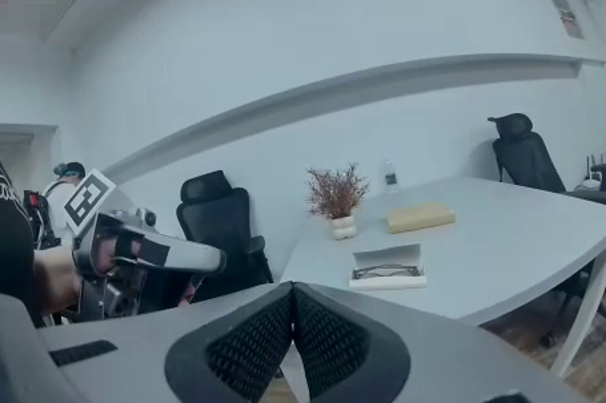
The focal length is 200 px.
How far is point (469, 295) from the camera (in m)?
0.270
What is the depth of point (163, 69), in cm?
122.4
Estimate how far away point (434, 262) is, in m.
0.412
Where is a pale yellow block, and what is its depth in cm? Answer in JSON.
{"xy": [430, 213], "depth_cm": 60.6}
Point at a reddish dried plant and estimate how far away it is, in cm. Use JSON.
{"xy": [336, 192], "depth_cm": 68.7}
